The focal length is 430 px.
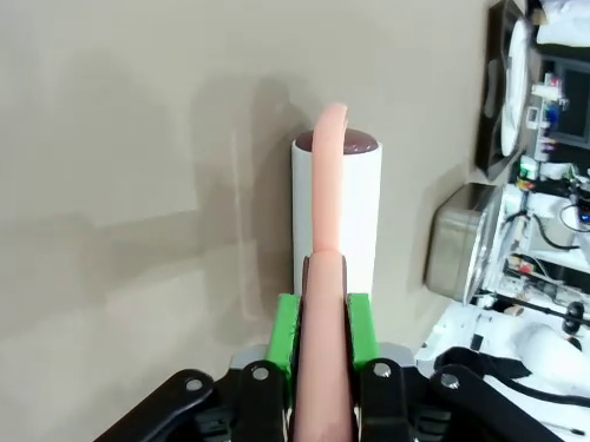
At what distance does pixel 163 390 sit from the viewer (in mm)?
97

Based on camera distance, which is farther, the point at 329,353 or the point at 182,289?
the point at 182,289

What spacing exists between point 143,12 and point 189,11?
0.02m

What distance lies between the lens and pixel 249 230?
0.21m

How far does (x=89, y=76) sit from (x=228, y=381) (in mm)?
101

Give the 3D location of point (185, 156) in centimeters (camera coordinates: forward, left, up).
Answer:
(16.4, 4.3, 2.5)

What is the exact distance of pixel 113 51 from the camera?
0.12 metres

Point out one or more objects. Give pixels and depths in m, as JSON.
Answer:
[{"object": "roller", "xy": [335, 199], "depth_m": 0.160}, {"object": "tin", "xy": [459, 241], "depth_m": 0.451}, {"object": "tabletop", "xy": [118, 92], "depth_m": 0.132}]

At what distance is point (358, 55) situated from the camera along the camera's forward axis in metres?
0.25

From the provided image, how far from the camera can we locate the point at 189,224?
0.17 meters

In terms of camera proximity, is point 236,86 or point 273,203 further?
point 273,203

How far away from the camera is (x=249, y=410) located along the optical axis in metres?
0.09

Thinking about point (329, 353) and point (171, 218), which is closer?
point (329, 353)

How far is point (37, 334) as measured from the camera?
0.12 metres

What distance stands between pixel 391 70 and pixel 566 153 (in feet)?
15.91

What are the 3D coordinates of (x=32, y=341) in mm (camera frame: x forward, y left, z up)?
(124, 90, -42)

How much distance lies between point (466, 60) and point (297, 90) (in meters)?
0.34

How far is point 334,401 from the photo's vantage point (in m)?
0.10
